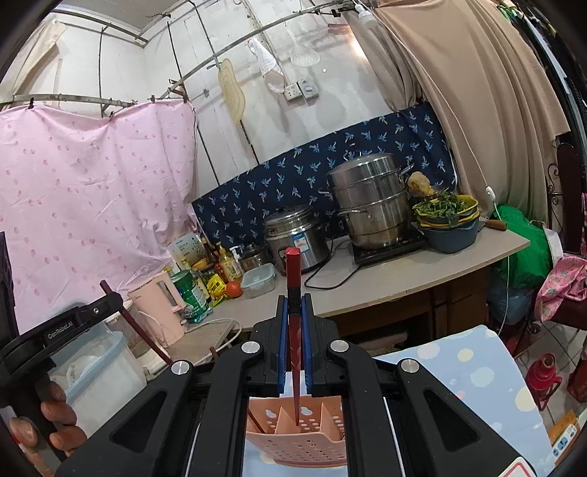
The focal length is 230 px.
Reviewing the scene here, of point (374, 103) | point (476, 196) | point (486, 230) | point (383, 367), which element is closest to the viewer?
point (383, 367)

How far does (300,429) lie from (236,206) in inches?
44.67

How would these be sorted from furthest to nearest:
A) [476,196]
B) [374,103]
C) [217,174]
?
1. [217,174]
2. [374,103]
3. [476,196]

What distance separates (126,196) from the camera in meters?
0.819

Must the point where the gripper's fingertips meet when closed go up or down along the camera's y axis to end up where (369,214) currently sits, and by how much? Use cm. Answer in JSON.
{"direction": "up", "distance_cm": 14.5}

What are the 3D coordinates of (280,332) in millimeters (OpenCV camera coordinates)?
(-6, 34, 87)

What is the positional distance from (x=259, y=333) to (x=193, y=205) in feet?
4.460

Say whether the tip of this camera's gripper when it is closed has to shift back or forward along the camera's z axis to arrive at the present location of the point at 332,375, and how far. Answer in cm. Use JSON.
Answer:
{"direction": "back", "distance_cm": 6.3}

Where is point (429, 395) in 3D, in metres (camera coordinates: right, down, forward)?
(0.041, 0.045, 0.049)

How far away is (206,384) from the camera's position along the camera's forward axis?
0.206 feet

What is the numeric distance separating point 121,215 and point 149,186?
25.1 centimetres

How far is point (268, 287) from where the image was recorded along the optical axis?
91.0cm

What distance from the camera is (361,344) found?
40.30 inches

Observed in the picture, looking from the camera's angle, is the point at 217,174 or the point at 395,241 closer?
the point at 395,241

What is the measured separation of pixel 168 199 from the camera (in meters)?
1.059

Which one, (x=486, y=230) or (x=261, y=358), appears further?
(x=486, y=230)

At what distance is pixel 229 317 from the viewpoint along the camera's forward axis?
81.7 centimetres

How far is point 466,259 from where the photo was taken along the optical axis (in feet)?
1.823

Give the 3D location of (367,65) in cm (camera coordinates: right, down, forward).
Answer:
(40.6, -102.5, 93.2)

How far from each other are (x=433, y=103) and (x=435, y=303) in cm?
88.0

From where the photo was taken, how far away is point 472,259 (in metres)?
0.540

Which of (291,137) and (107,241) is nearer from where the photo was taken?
(107,241)

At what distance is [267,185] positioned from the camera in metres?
1.150

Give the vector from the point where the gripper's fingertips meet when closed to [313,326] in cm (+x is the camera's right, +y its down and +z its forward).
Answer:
(0.7, -0.3, -3.9)

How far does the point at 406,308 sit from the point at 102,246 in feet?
3.786

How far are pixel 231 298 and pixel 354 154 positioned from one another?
895 mm

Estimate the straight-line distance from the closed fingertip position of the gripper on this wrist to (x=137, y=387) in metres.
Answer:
0.581
